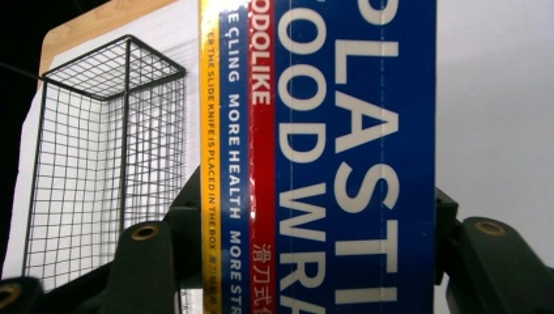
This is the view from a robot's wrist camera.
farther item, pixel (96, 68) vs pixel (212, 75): Pixel (96, 68).
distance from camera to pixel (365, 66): 63 mm.
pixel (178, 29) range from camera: 351 mm.
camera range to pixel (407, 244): 66 mm.
